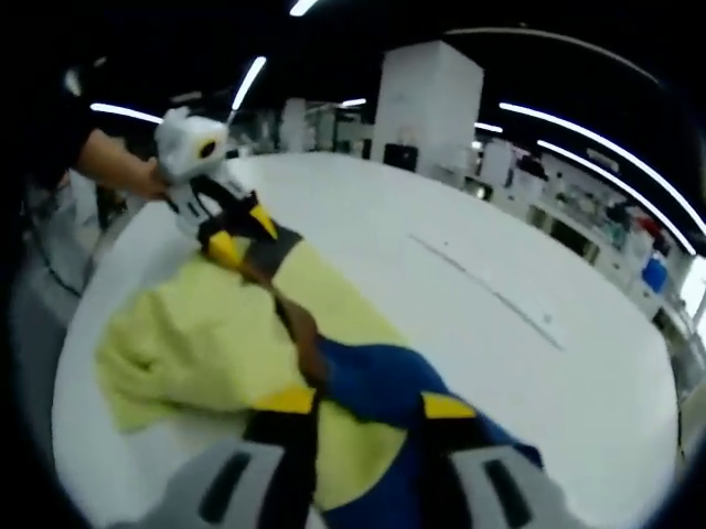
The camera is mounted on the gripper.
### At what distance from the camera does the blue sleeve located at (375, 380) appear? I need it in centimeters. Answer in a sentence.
From where the picture was taken, the blue sleeve located at (375, 380) is about 14.0 cm away.

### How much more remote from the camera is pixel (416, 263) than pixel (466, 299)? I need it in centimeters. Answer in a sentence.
The distance from the camera to pixel (416, 263) minus the distance to pixel (466, 299) comes out to 5.3 cm.

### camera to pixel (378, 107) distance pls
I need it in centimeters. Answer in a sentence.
Along the camera's viewing axis, pixel (378, 107) is 251.4 cm out.

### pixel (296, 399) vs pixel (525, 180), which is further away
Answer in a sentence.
Checking pixel (296, 399) against pixel (525, 180), the farther from the camera turns out to be pixel (525, 180).

